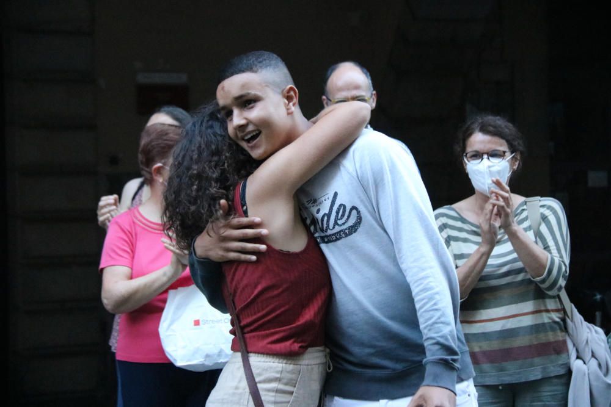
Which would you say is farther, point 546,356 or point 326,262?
point 546,356

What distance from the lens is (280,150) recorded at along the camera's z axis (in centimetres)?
189

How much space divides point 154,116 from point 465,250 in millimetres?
1568

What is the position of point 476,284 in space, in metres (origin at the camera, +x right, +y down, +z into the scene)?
(0.70, 0.33, 2.97)

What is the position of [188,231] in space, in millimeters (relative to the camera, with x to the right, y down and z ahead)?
(-339, 81, 2102)

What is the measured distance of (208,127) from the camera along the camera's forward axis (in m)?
2.04

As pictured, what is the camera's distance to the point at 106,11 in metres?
5.68

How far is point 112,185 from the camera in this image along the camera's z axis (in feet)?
18.5

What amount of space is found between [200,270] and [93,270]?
3821 millimetres

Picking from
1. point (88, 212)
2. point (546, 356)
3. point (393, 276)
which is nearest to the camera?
point (393, 276)

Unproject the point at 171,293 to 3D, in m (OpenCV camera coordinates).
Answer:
(-0.51, 0.34, 2.76)

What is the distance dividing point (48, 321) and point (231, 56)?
100 inches

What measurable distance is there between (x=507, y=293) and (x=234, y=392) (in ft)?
5.00

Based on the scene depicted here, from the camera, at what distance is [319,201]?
188cm

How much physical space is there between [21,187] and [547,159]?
13.6 ft

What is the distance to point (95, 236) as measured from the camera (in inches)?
220

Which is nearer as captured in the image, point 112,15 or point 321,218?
point 321,218

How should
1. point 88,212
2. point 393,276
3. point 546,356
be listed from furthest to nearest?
point 88,212
point 546,356
point 393,276

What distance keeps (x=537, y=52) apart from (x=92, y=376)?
439cm

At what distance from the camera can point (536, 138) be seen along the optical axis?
5.91 meters

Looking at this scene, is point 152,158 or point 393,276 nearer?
point 393,276

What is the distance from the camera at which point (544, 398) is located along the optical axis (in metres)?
2.90

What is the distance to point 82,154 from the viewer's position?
5.57 meters
